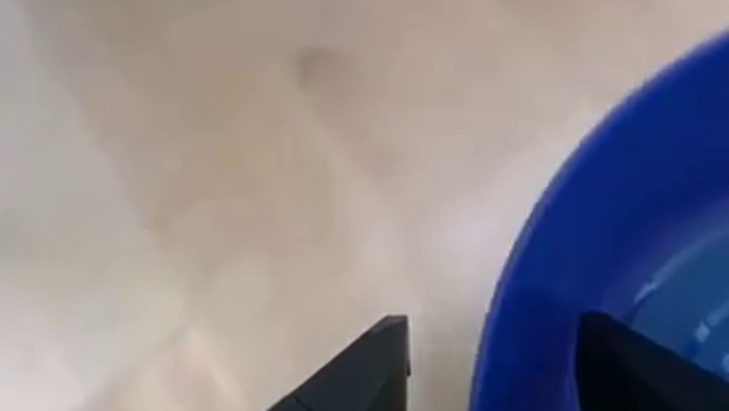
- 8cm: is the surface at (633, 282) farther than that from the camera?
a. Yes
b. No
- a.
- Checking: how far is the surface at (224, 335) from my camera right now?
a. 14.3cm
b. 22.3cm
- a.
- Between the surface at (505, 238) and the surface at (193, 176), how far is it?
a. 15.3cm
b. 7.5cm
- b.
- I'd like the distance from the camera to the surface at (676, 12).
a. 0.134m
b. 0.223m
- a.
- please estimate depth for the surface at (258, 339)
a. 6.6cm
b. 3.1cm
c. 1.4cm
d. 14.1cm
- d.
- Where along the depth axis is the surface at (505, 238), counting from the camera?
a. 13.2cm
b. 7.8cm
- a.
